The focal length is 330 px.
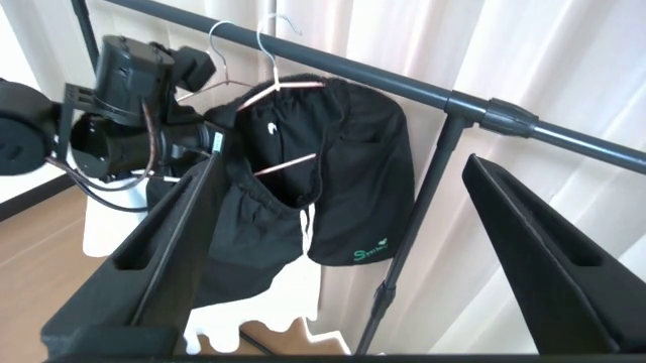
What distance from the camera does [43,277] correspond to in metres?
1.296

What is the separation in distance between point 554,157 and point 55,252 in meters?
1.790

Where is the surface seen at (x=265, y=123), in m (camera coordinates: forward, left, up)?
(0.512, 0.088, 0.089)

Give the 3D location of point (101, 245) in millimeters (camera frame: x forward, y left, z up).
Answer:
(638, 437, -129)

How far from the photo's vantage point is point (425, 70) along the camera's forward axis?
0.621m

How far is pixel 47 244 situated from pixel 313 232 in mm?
1423

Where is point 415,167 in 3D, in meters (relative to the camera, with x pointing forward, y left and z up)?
(0.713, -0.202, 0.027)

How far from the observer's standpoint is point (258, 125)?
0.513 m

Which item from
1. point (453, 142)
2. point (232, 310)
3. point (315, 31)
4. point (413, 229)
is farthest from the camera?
point (232, 310)

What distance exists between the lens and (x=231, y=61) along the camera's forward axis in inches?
31.25

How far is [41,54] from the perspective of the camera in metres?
1.138

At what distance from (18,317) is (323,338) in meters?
1.139

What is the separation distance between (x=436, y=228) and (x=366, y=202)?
29.6cm

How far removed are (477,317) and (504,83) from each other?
0.632 meters

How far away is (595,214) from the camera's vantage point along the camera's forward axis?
592 millimetres

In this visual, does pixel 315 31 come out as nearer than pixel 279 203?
No

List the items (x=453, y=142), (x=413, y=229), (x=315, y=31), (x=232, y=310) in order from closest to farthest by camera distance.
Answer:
1. (x=453, y=142)
2. (x=413, y=229)
3. (x=315, y=31)
4. (x=232, y=310)

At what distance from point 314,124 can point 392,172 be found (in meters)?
0.188

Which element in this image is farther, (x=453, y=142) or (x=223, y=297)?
(x=223, y=297)

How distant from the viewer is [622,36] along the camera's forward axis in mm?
451

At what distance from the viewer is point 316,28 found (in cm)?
66.1

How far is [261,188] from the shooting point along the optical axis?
49.9cm

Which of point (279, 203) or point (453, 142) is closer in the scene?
point (453, 142)
